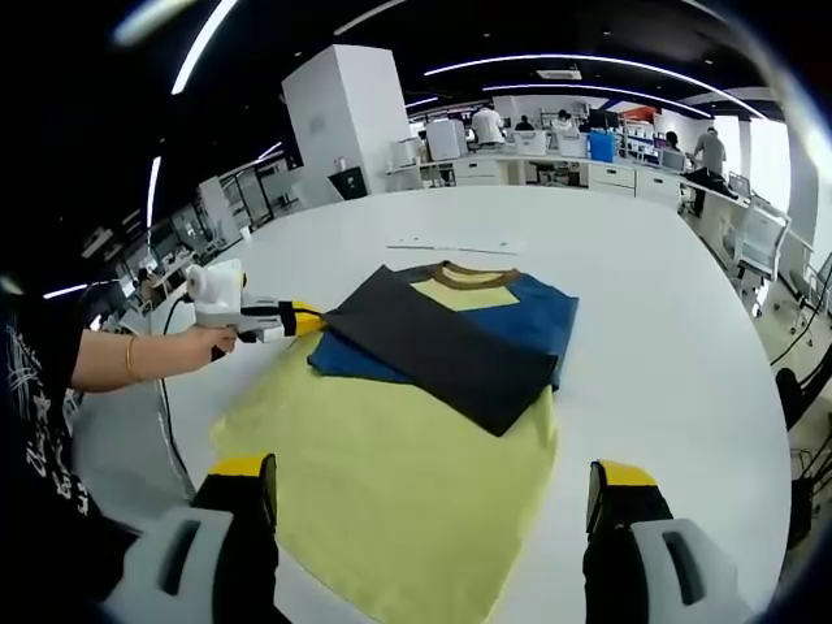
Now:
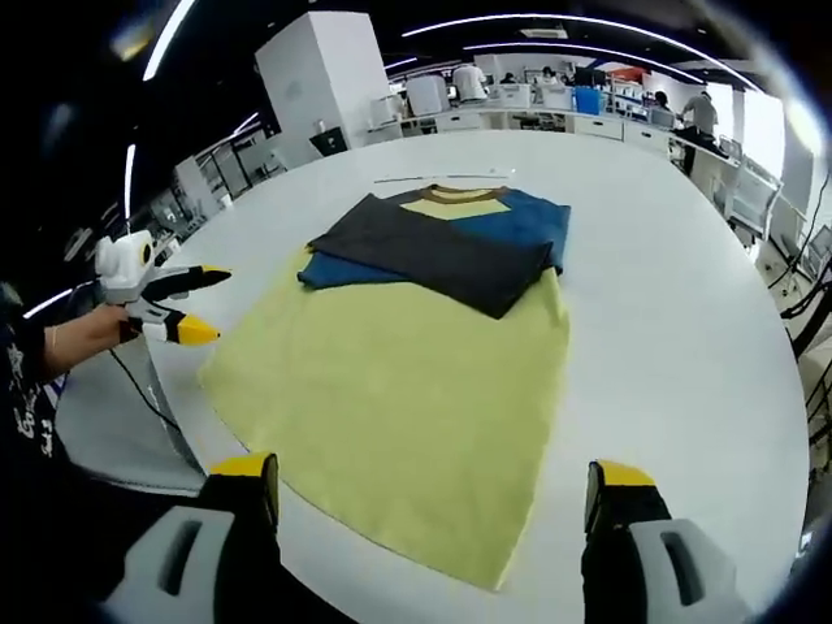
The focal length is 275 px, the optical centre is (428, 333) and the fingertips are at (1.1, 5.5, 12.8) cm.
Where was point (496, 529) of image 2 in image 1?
[465, 616]
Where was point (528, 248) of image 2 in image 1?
[532, 357]
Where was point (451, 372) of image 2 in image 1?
[446, 486]
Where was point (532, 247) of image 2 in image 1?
[536, 356]
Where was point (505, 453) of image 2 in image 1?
[480, 560]
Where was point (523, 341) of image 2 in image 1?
[512, 462]
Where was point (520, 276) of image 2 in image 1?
[520, 391]
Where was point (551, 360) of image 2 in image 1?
[535, 481]
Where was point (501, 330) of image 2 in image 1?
[494, 448]
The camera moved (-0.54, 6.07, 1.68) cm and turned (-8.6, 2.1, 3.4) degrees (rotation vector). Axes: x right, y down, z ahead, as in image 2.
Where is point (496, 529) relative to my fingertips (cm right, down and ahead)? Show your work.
In image 1: (465, 616)
Lens distortion: too large to triangulate
Estimated depth ≈ 11.2 cm
Right of the camera ≈ 3.5 cm
Down from the camera ≈ 10.1 cm
Offset = (right, down, depth) - fingertips = (3.5, 10.1, 11.2) - (1.1, 5.5, 12.8) = (2.4, 4.6, -1.6) cm
Between the fingers? no
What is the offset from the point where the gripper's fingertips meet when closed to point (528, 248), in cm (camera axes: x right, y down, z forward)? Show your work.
In image 1: (532, 357)
Lens distortion: too large to triangulate
Estimated depth ≈ 24.3 cm
Right of the camera ≈ 9.6 cm
Down from the camera ≈ -8.2 cm
Offset = (right, down, depth) - fingertips = (9.6, -8.2, 24.3) - (1.1, 5.5, 12.8) = (8.5, -13.7, 11.5) cm
Between the fingers? no
